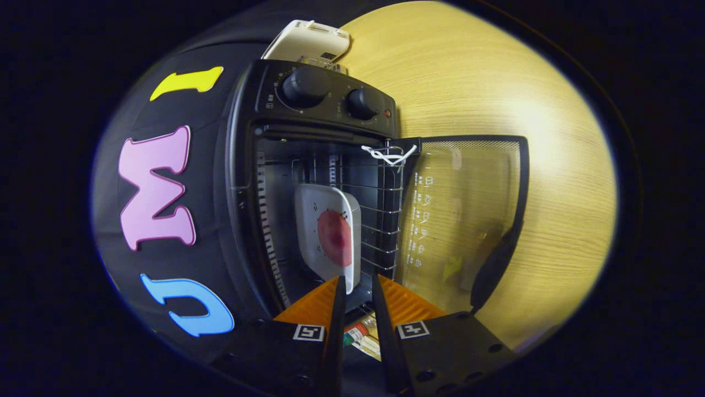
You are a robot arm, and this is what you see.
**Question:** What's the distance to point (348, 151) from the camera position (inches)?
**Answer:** 8.6

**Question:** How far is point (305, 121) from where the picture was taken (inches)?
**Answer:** 4.8

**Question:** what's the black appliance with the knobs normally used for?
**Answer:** it's a toaster oven, normally used for toasting, baking or heating up food.

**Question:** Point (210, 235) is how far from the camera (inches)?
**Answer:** 15.0

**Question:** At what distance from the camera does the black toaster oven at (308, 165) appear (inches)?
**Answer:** 12.4

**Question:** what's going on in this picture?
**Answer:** a gripper with orange and black fingers is in front of an open black toaster oven with a white dish holding something reddish inside, next to colorful letters on a dark surface.

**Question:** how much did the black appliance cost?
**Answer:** i can't tell its price from the photo.

